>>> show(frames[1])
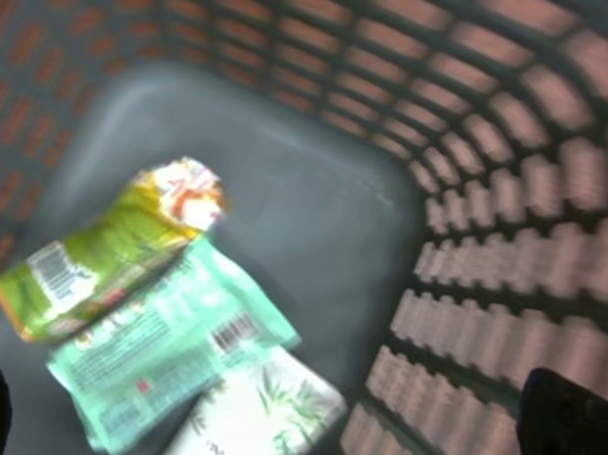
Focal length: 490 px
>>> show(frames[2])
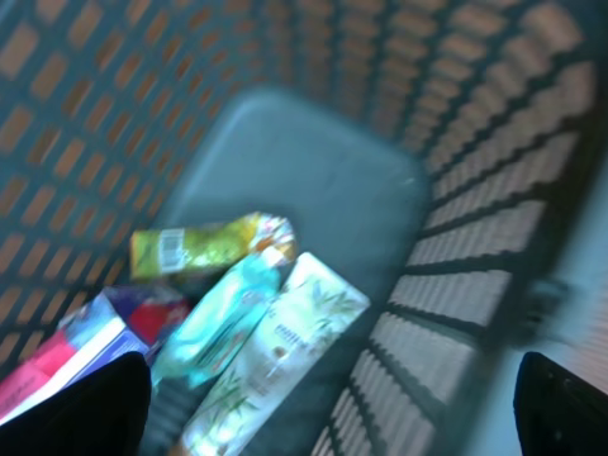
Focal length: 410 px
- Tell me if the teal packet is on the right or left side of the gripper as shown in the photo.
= left
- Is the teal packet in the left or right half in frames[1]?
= left
